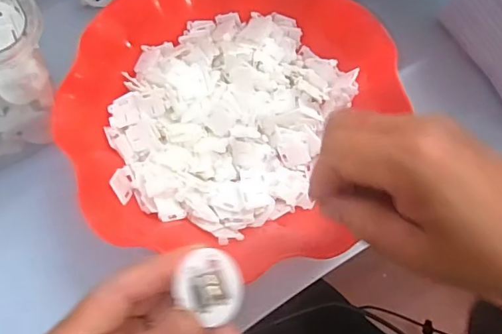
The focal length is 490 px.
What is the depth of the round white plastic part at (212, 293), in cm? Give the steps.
Opposite edges: (207, 247), (207, 328)
True span ≈ 3.6 cm
Span in pixels = 328 - 247 = 81 px
Distance = focal length · true span / span in pixels = 490 · 3.6 / 81 = 21.8 cm
